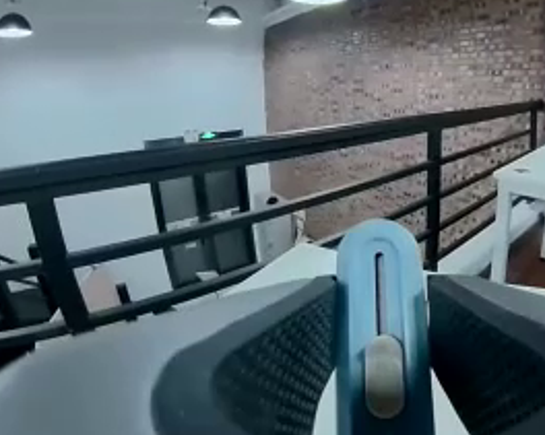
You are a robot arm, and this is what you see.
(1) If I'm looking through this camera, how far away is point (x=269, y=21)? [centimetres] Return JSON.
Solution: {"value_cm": 580.2}
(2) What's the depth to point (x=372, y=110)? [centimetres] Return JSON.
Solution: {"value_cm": 385.4}
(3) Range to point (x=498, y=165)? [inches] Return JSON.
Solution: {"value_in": 66.7}
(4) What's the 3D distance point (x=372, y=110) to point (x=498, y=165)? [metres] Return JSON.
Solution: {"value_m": 2.447}
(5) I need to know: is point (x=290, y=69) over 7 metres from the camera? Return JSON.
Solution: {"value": false}
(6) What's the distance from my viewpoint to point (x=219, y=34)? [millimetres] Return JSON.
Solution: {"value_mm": 5847}
